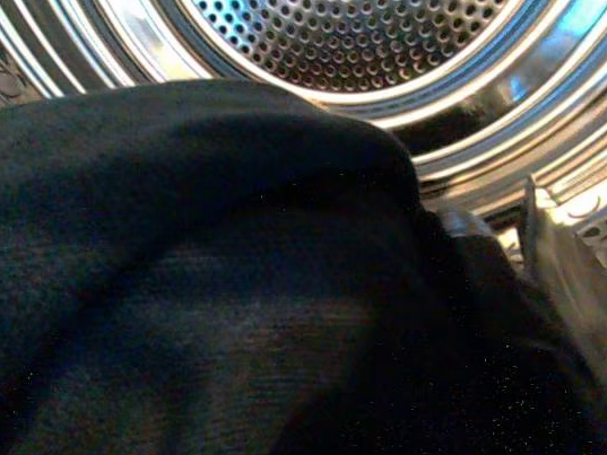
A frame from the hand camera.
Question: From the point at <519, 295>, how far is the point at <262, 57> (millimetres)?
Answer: 408

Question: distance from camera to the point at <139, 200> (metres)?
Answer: 0.060

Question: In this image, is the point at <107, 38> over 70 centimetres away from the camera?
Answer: no

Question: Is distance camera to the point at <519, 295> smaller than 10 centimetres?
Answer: yes

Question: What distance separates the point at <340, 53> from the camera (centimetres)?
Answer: 41.2

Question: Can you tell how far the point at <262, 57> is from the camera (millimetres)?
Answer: 434

